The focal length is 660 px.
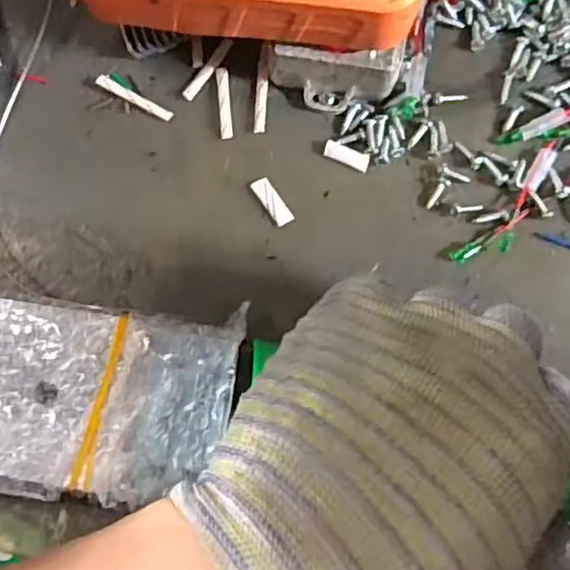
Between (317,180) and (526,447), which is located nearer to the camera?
(526,447)

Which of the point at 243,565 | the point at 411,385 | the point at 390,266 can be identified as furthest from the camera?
the point at 390,266

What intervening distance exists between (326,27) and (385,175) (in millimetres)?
72

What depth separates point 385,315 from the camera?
0.205 meters

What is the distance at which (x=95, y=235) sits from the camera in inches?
10.80

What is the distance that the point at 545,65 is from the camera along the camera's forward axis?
287 millimetres

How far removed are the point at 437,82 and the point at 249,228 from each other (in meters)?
0.105

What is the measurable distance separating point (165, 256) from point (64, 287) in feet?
0.146

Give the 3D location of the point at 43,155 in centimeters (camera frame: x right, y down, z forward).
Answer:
(-10.6, -5.7, 27.7)

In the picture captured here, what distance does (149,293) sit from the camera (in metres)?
0.270

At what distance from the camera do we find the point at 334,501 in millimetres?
172

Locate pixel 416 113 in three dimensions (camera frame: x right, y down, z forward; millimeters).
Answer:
(55, -73, 279)

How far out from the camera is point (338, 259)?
275 mm

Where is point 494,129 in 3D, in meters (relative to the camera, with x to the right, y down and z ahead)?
(0.089, -0.067, 0.285)

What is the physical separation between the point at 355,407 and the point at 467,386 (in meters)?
0.031

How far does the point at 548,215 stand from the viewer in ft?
0.915

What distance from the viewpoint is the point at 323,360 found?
0.193 metres

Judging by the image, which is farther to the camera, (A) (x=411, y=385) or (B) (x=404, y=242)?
(B) (x=404, y=242)

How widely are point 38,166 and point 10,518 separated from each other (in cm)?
14.5

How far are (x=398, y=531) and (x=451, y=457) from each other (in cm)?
2.3

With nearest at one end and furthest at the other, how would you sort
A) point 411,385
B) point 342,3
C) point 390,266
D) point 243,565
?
point 243,565 < point 411,385 < point 342,3 < point 390,266

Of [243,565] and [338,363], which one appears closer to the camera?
[243,565]

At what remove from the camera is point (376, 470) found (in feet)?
0.573
